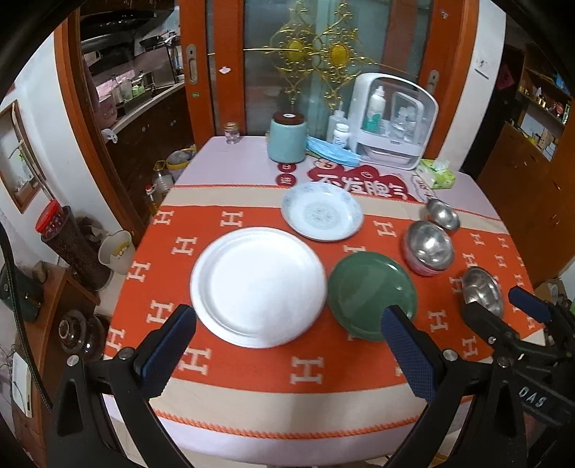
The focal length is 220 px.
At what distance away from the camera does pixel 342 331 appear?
33.2 centimetres

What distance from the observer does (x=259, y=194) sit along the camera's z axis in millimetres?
522

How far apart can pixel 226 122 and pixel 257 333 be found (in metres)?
0.712

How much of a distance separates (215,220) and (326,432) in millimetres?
453

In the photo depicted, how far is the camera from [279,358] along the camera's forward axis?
0.987ft

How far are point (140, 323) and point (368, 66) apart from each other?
92.0 centimetres

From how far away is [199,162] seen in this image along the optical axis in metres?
0.610

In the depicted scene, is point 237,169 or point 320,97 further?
point 320,97

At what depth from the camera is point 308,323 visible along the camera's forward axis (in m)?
0.322

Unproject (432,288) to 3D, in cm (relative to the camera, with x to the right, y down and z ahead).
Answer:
(30.7, 9.4, 38.2)

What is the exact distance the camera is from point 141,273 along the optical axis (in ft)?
1.219

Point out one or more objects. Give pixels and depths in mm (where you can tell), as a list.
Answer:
- white plate (258, 286): 372 mm
- small glass jar (232, 132)
- red-lidded jar (50, 219)

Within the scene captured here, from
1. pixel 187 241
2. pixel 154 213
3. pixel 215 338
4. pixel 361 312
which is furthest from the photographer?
pixel 154 213

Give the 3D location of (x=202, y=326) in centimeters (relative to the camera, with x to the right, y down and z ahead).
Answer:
(-13.6, 13.3, 32.4)

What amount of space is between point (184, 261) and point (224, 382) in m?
0.235

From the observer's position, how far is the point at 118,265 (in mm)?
1086

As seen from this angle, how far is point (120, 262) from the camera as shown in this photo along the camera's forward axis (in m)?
1.089

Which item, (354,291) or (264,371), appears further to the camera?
(354,291)
